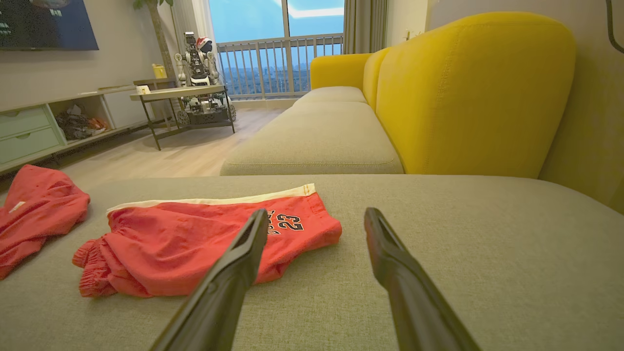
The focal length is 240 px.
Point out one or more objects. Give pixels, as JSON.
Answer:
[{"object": "TV", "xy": [44, 24]}]

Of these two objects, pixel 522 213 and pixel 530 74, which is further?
pixel 530 74

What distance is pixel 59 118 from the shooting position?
194.4cm

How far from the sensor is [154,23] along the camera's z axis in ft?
9.312

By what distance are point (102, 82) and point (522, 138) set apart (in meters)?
3.430

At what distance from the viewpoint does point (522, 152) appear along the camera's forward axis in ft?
1.814

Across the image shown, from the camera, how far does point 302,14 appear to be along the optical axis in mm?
3447

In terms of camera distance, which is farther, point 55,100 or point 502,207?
point 55,100

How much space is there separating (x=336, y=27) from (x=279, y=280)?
409.2cm

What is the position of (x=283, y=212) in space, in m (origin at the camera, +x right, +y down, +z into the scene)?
(-0.039, 0.024, 0.326)

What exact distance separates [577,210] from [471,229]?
201 mm

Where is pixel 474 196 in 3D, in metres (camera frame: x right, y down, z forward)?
(0.266, 0.002, 0.390)

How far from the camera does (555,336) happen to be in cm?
18.8

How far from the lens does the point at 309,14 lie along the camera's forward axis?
3437mm

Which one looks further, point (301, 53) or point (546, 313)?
point (301, 53)

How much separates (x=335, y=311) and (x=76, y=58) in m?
3.295

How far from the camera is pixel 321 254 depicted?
28.1 centimetres

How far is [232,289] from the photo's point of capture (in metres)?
0.072
